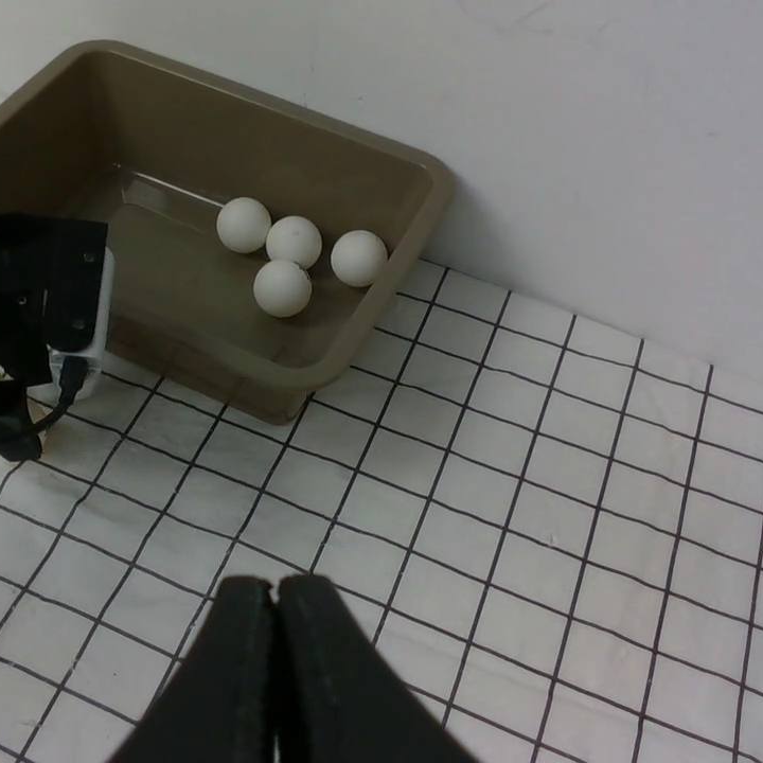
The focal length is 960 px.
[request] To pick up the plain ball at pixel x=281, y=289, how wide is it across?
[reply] around 40 mm
